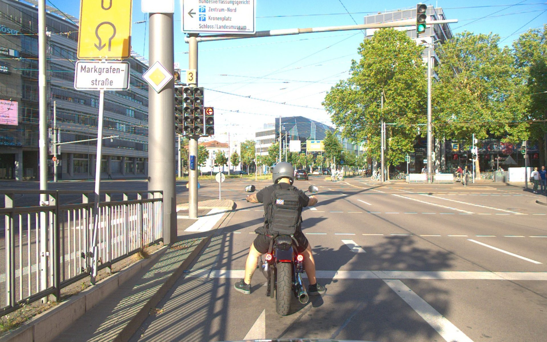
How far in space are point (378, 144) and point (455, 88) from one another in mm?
13043

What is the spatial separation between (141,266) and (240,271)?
27.3 feet

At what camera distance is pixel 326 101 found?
72563 mm

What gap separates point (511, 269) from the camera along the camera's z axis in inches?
288

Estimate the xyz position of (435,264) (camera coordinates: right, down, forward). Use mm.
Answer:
(2613, 1524, 7631)

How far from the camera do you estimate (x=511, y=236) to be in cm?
1097

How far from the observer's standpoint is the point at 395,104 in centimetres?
6231

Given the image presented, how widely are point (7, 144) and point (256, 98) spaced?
48.9 m

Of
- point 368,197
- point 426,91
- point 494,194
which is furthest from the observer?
point 426,91

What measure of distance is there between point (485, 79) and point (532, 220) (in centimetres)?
5415

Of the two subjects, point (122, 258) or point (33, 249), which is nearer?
point (33, 249)

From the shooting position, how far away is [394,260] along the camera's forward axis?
7.95 meters

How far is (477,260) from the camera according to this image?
8072mm

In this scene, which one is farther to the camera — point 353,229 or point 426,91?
point 426,91

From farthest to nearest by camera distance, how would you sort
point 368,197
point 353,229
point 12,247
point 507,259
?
point 368,197 → point 353,229 → point 507,259 → point 12,247

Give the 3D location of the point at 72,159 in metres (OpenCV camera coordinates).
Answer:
(-34.23, -1.45, 76.77)

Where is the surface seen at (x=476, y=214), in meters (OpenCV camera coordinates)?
(7.10, 1.59, 16.49)

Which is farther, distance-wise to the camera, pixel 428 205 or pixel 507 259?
pixel 428 205

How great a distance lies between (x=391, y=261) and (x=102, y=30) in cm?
559

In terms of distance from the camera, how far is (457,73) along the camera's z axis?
66.4 m

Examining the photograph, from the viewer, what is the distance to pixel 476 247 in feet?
30.8

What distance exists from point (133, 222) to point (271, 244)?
2.22 m

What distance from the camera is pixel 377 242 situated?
994 cm
